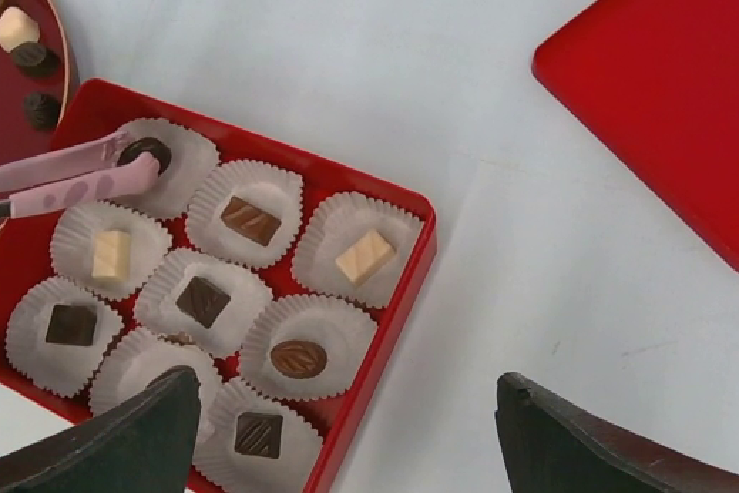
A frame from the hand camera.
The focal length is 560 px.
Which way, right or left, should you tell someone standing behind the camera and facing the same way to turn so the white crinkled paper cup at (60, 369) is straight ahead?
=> left
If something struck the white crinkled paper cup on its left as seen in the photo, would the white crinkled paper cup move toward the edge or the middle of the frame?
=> the middle
